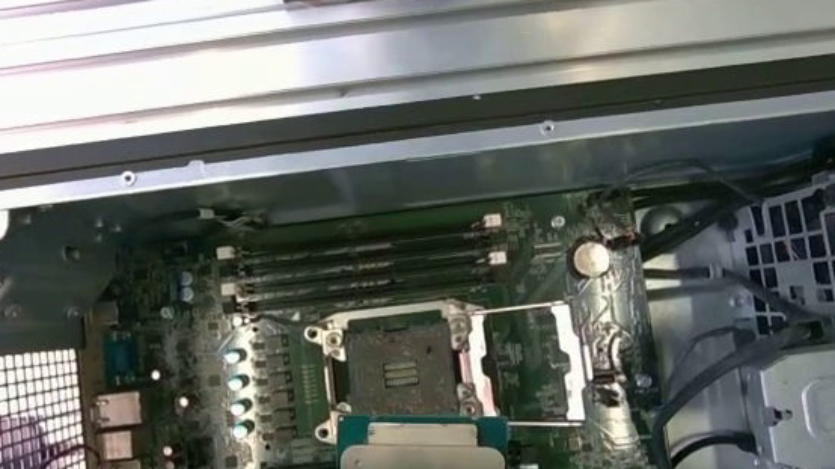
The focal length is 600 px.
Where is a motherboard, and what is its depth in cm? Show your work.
Pixel: (244, 334)
Opposite edges: (96, 408), (652, 370)
Apparent size = sqrt((652 - 96)**2 + (408 - 370)**2) = 557 px
Actual size ~ 30.1 cm
Depth = focal length * actual size / apparent size = 600 * 30.1 / 557 = 32.4 cm
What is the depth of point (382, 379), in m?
0.333
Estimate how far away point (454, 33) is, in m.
0.377
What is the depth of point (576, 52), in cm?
37.4
